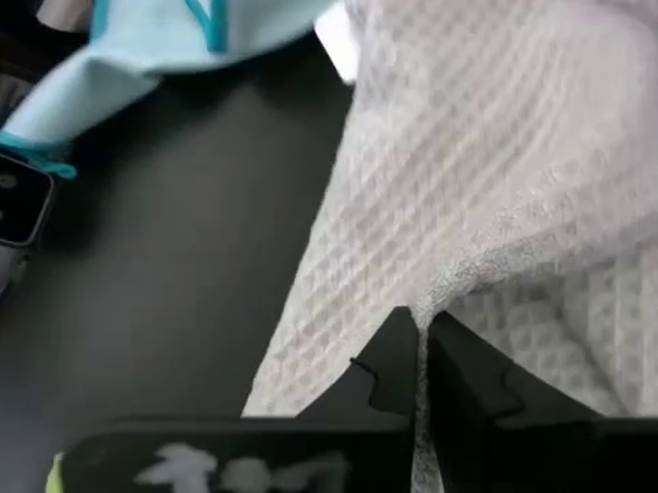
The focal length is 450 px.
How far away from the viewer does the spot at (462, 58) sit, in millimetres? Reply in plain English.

The spot at (462, 58) appears at a camera distance of 131 millimetres.

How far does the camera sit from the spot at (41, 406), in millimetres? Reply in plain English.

In this image, the depth of the spot at (41, 406) is roughly 227 millimetres.

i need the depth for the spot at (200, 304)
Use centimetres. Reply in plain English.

From the lens, the spot at (200, 304) is about 20.3 centimetres away.

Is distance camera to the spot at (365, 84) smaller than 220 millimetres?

Yes.

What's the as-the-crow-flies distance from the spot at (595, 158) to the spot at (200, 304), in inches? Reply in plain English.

The straight-line distance between the spot at (595, 158) and the spot at (200, 304) is 6.5 inches.

